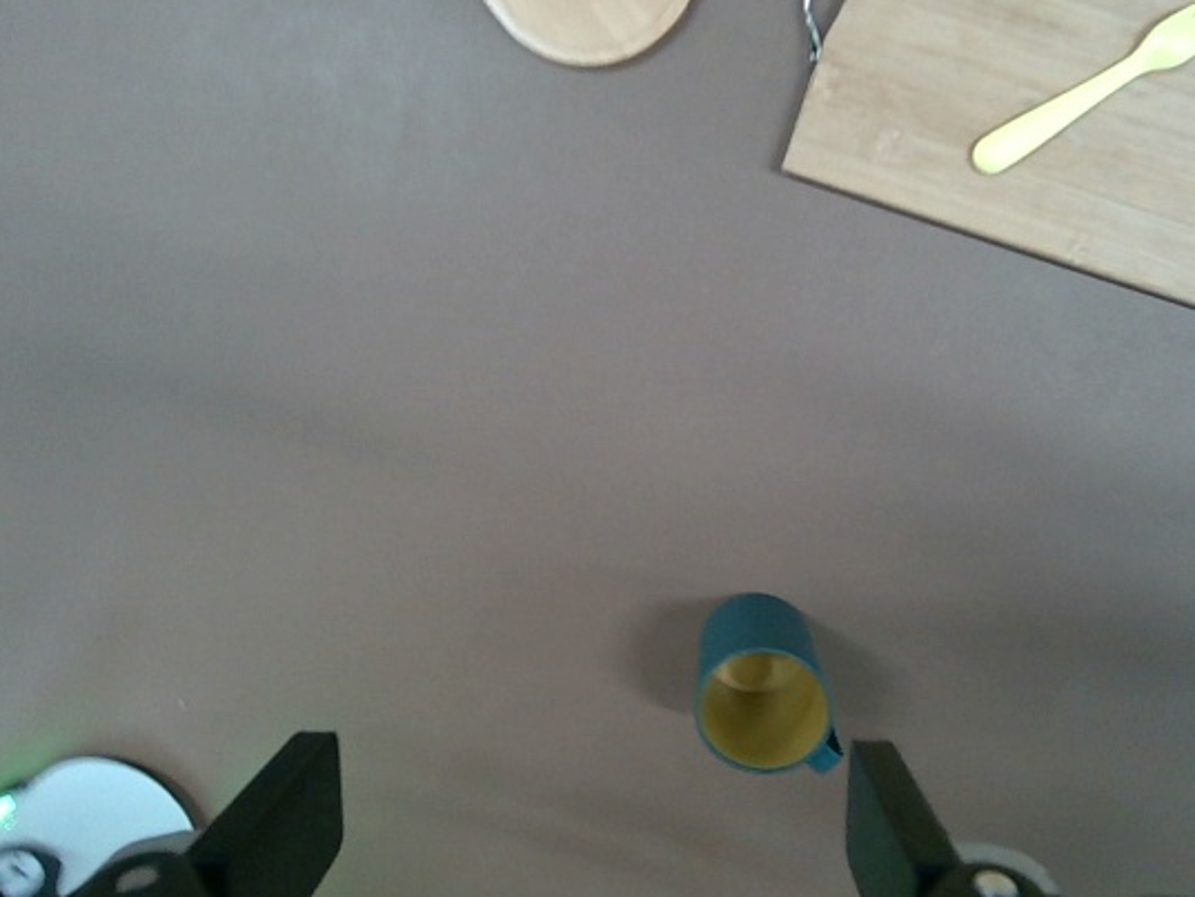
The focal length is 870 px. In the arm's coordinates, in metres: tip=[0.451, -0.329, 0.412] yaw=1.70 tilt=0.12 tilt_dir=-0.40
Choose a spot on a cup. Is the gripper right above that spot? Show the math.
Cup: pixel (764, 706)
Going straight down, the gripper lands at: (672, 432)
Error right in the image ~ 0.059 m
Error up in the image ~ -0.178 m
Image right, in the arm's axes = (cos(yaw), sin(yaw)) = (cos(1.70), sin(1.70)) = (-0.129, 0.992)
Image up, in the arm's axes = (-sin(yaw), cos(yaw)) = (-0.992, -0.129)
Move = error right * image right + error up * image up = 0.059 * (-0.129, 0.992) + (-0.178) * (-0.992, -0.129) = (0.169, 0.081) m
Goal = tip + move = (0.451, -0.329) + (0.169, 0.081) = (0.620, -0.248) m
Distance to move = sqrt(0.169**2 + 0.081**2) = 0.187 m
Lined up (within 0.02 m)? 0.187 >= 0.02, so no
